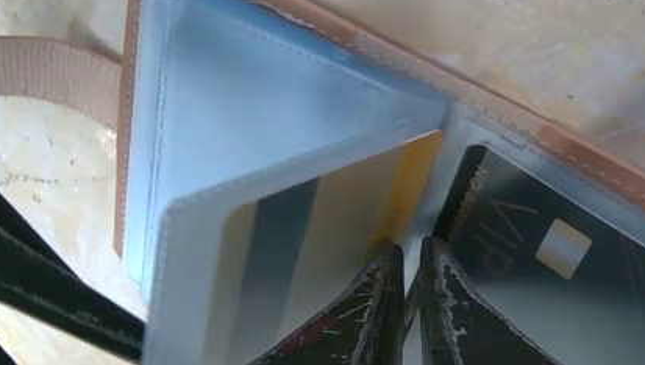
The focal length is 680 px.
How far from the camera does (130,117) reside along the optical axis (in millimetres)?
188

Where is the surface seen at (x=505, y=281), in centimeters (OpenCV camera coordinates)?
(3.9, 2.1, 14.1)

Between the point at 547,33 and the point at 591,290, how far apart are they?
52mm

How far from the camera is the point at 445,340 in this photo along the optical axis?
0.089 metres

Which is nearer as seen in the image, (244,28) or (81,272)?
(244,28)

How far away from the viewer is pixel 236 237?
0.344 feet

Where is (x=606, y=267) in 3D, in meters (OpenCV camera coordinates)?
(0.056, 0.017, 0.126)

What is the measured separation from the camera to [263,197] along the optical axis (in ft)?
0.351

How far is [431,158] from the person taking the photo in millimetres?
140

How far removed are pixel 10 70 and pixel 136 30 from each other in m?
0.049

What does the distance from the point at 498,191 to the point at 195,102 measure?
7.2cm

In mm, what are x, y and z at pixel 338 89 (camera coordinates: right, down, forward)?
(4, -19, 139)

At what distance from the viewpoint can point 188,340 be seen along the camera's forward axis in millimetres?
109

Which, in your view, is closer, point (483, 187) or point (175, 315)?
point (175, 315)

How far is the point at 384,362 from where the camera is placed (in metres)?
0.082

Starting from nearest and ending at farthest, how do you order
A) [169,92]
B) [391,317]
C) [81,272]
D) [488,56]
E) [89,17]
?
[391,317] → [488,56] → [169,92] → [89,17] → [81,272]

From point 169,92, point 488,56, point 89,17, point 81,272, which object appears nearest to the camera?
point 488,56

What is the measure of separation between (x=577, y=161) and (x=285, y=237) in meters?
0.058

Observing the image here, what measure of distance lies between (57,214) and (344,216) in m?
0.139

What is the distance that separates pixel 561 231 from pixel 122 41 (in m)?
0.123

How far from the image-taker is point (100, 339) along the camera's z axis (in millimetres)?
117

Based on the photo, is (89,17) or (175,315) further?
(89,17)

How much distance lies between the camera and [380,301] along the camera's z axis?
106 millimetres
